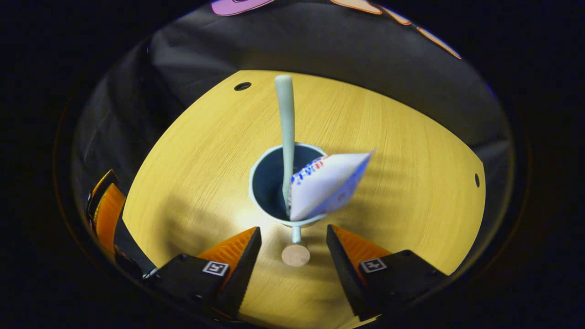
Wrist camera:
How far off is the surface at (367, 146) from whoever took this picture? Answer in inches. A rough figure will do.
10

How long would a straight line from the desktop near (192, 173) to the surface at (202, 90) be? Answer in inches. A rough figure will do.
15

